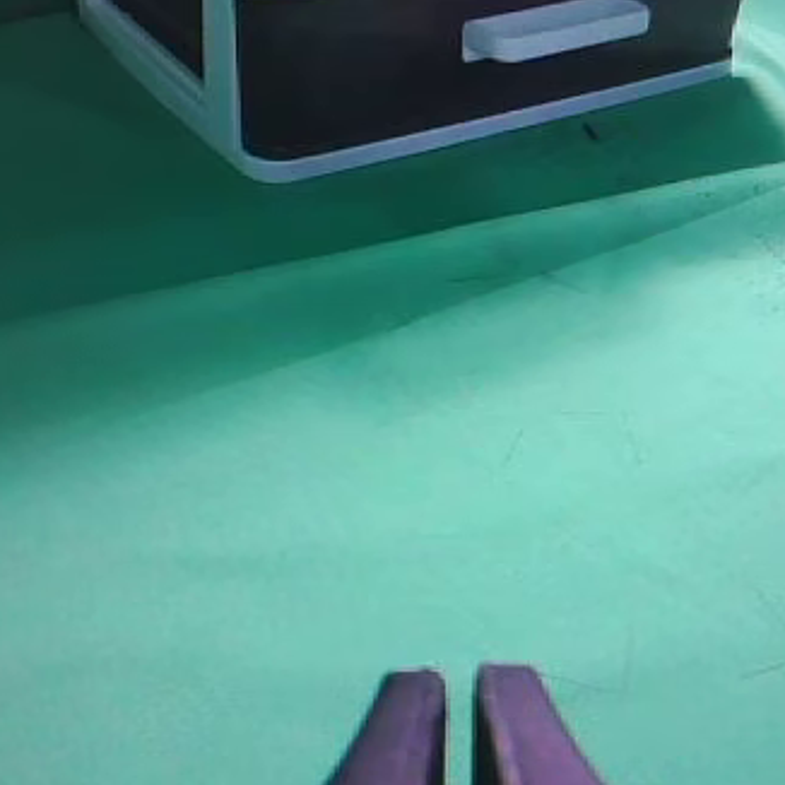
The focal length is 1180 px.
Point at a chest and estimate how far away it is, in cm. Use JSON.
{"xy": [400, 32], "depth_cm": 58.5}
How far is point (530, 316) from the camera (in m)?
0.519
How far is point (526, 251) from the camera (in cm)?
55.6
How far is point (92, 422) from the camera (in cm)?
43.7
